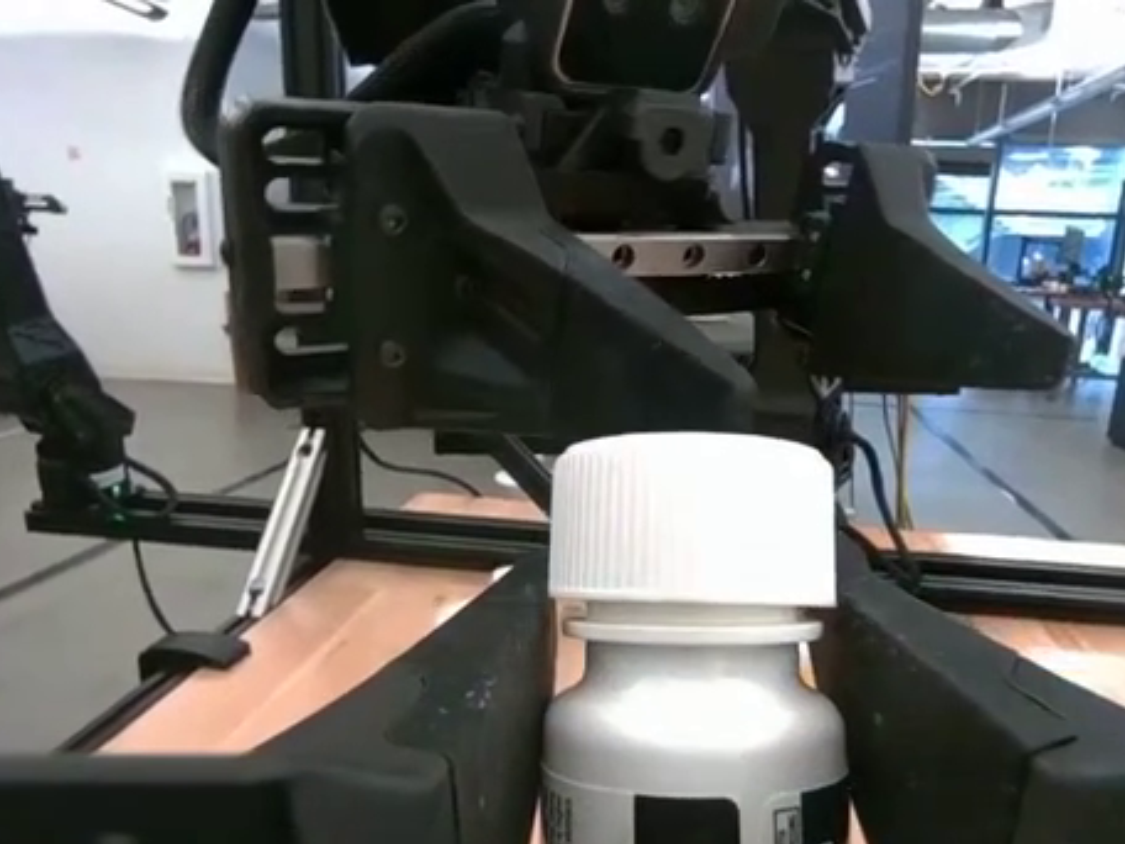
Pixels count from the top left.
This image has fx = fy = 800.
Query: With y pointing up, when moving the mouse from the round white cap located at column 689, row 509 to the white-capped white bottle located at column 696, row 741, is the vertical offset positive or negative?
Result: Negative.
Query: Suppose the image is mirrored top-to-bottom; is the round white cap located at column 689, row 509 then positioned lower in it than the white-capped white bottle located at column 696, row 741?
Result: Yes.
